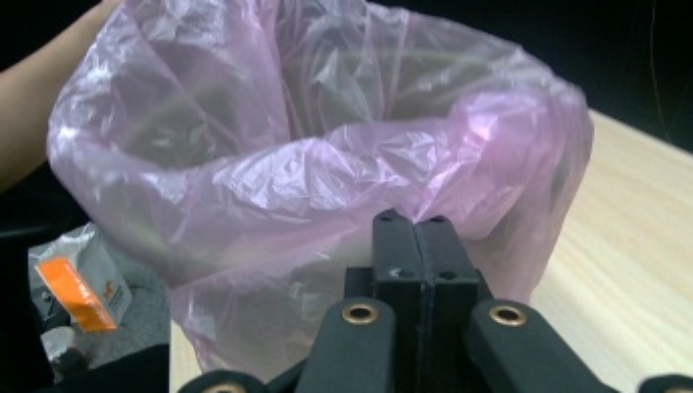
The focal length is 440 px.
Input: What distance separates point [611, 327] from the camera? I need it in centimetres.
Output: From the viewpoint of this photo, point [611, 327] is 32.2 centimetres away.
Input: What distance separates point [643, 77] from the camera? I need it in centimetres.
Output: From the viewpoint of this photo, point [643, 77] is 145.4 centimetres away.
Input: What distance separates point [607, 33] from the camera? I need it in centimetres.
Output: From the viewpoint of this photo, point [607, 33] is 137.8 centimetres away.
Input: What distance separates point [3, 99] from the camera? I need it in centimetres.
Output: From the viewpoint of this photo, point [3, 99] is 39.5 centimetres away.
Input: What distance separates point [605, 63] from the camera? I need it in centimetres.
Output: From the viewpoint of this photo, point [605, 63] is 143.3 centimetres away.
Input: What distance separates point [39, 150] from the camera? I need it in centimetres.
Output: From the viewpoint of this photo, point [39, 150] is 42.2 centimetres away.
